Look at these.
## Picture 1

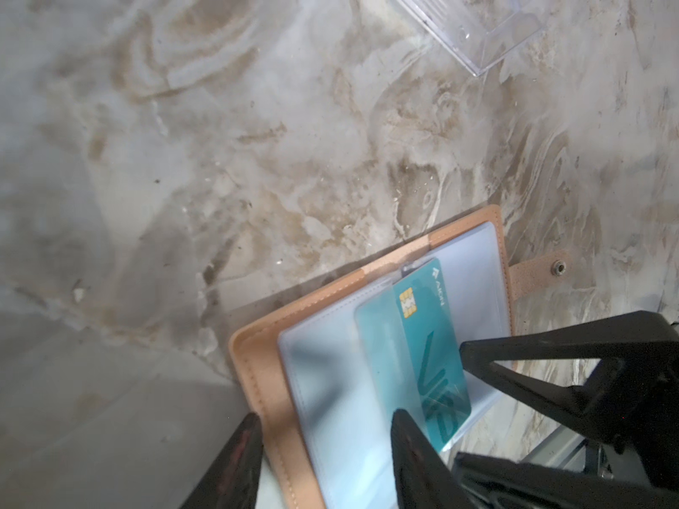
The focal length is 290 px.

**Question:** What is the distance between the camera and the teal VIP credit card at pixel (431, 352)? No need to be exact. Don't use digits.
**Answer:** Fourteen centimetres

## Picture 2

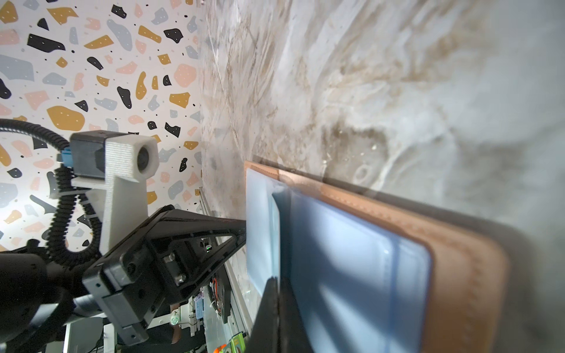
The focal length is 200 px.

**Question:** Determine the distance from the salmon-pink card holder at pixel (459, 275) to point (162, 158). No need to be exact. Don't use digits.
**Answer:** Sixty-six centimetres

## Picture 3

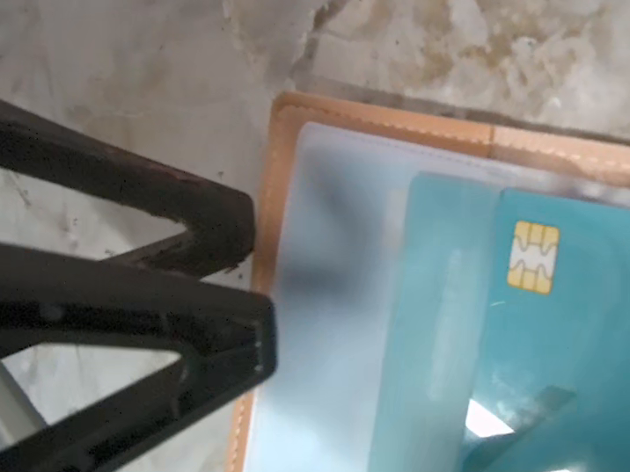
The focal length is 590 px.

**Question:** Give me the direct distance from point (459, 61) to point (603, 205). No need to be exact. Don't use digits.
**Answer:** Four centimetres

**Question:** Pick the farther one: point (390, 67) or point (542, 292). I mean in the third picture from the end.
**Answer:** Point (542, 292)

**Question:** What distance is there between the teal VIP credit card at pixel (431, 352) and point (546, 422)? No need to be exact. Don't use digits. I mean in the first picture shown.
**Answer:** Eighteen centimetres

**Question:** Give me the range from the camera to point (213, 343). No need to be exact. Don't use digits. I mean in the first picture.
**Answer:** Nine centimetres

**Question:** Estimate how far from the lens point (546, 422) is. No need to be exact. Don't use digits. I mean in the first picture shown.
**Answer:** Twenty-three centimetres

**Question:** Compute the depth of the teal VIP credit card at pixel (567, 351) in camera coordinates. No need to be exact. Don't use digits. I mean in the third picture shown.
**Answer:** Nine centimetres

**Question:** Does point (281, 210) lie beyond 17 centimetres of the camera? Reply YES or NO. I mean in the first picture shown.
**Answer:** NO

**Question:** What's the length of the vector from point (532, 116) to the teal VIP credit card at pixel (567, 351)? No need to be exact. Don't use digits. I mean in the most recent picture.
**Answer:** Four centimetres

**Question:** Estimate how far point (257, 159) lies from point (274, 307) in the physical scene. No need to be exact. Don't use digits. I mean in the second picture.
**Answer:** Eleven centimetres

